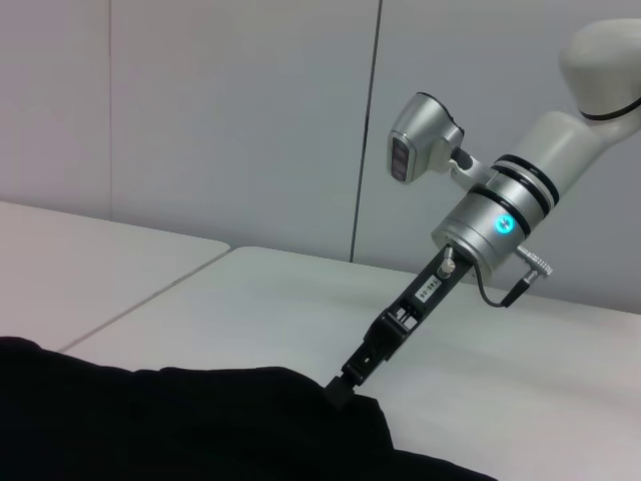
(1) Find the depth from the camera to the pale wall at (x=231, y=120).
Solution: Approximately 872 millimetres
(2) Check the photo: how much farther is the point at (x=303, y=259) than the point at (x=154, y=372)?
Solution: Approximately 356 millimetres
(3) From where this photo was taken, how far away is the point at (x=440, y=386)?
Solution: Approximately 532 millimetres
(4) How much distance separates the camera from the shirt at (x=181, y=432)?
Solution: Approximately 416 millimetres
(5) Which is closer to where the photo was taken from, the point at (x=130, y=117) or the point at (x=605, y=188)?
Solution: The point at (x=605, y=188)
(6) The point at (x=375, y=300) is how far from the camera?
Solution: Approximately 718 millimetres
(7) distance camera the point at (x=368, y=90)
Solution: Approximately 820 millimetres
